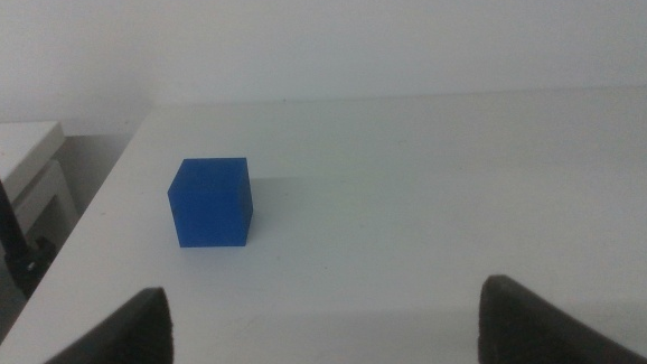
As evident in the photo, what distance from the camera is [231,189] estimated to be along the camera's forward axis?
14.24 inches

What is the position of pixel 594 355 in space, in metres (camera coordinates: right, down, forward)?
(0.043, 0.027, 0.081)

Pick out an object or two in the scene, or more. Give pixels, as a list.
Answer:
- white shelf [10, 184]

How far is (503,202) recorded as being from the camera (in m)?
0.430

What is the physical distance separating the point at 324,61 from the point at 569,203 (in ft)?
1.037

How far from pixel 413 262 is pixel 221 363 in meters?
0.152

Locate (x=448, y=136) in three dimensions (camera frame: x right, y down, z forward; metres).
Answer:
(0.132, -0.049, 0.542)

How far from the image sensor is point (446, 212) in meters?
0.421

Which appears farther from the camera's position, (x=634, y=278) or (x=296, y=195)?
(x=296, y=195)

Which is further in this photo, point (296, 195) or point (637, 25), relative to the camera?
point (637, 25)

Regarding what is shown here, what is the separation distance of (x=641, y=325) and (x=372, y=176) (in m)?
0.240

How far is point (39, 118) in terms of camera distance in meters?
0.635

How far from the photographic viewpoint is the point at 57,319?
32.8cm

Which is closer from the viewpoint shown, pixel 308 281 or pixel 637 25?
pixel 308 281

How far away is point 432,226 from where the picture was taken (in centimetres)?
40.3

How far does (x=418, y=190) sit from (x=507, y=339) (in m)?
0.349

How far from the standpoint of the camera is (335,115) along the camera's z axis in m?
0.600

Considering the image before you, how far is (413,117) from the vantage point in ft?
1.933
